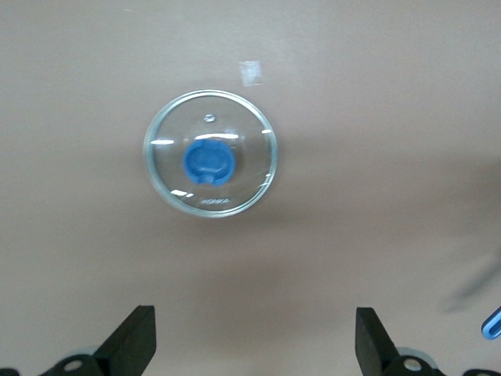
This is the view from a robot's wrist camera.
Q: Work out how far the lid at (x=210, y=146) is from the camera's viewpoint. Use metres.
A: 0.425 m from the camera.
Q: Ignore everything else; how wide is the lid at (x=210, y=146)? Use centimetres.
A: Around 17.4 cm, I'd say.
